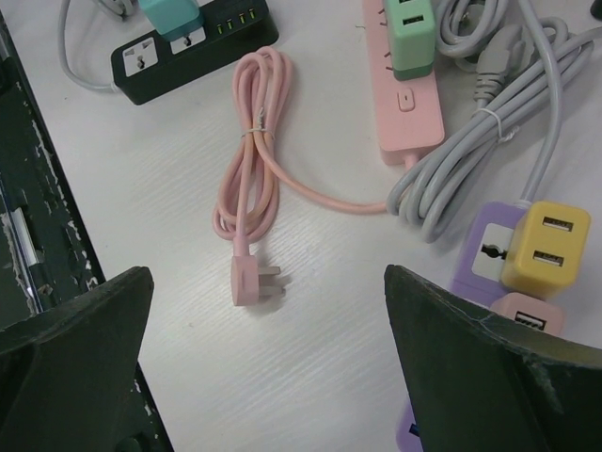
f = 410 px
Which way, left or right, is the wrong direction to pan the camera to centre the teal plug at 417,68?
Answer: Left.
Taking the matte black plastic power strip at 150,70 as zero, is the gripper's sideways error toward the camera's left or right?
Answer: Right.
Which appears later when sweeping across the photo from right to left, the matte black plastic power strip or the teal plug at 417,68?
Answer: The matte black plastic power strip.
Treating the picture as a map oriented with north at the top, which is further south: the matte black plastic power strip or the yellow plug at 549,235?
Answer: The yellow plug.
